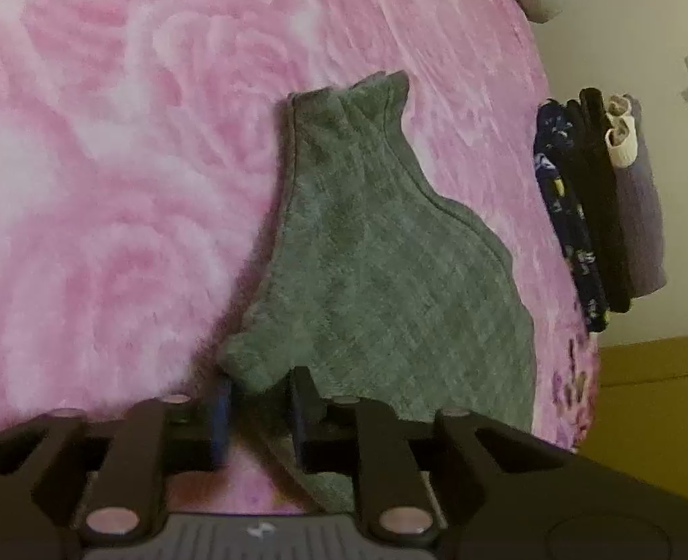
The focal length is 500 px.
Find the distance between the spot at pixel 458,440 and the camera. 8.4 centimeters
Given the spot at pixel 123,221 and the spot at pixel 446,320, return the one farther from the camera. The spot at pixel 446,320
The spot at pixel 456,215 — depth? 27.0 centimeters
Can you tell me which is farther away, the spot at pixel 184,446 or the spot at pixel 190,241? The spot at pixel 190,241
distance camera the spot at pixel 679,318 146.7 centimeters
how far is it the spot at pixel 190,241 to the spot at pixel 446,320 12.9 centimeters
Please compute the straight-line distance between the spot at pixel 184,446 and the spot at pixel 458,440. 5.1 centimeters
